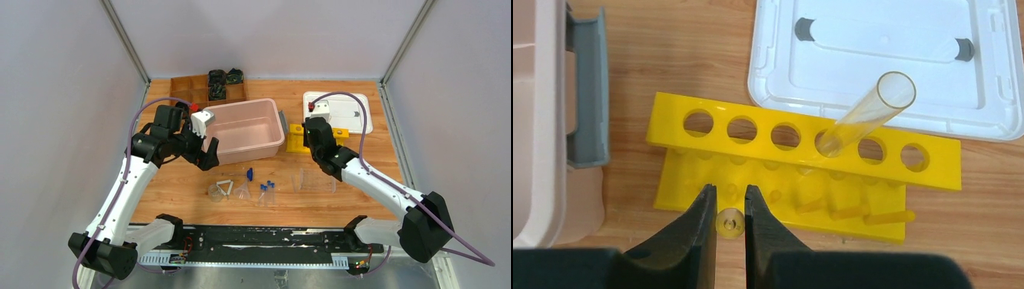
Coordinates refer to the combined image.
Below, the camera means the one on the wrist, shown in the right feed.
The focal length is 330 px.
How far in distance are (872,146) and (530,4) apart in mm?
282

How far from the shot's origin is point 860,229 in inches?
11.95

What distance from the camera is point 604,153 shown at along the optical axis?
0.592ft

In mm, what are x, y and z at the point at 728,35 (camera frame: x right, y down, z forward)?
(-44, -120, 361)

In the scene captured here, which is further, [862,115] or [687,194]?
[687,194]

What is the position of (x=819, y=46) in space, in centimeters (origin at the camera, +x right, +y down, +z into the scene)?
(5.5, -10.6, 36.7)

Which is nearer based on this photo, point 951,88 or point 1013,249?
point 1013,249

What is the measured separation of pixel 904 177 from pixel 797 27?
20.9cm

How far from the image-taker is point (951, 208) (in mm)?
335

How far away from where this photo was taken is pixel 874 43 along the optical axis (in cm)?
37.6

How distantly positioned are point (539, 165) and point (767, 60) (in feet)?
0.806

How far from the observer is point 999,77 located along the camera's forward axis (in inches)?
14.79

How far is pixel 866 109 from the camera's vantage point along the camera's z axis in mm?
164

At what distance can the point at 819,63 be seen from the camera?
1.184 feet

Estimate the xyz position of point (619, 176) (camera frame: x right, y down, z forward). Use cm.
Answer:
(-14.1, 3.0, 30.3)

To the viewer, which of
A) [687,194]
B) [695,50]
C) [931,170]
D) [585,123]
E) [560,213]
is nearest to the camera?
[560,213]

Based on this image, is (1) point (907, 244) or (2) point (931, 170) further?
(1) point (907, 244)

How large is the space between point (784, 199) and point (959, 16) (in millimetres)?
304

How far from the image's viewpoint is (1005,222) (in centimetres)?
33.8

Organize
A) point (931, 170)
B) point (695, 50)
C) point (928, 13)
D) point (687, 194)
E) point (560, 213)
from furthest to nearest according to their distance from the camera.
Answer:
point (928, 13) > point (695, 50) > point (687, 194) > point (931, 170) > point (560, 213)

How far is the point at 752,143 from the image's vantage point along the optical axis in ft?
0.771

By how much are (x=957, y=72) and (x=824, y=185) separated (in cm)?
20.8

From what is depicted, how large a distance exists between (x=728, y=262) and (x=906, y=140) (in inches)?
7.12
